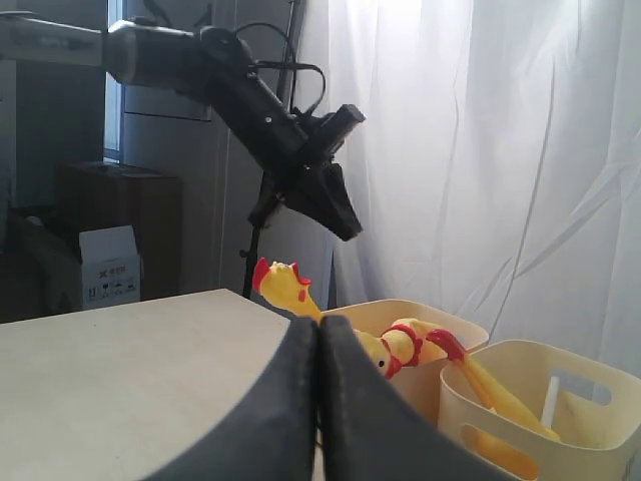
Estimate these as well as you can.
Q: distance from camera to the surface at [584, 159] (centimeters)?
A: 76.3 centimeters.
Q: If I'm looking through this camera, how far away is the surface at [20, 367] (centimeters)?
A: 74.3 centimeters.
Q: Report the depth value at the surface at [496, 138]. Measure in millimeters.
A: 874 millimeters.
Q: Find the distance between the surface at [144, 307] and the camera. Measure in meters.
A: 1.030 meters.
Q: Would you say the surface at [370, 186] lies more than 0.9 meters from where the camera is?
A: Yes.
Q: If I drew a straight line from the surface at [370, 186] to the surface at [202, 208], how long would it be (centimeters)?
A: 101.7 centimeters.
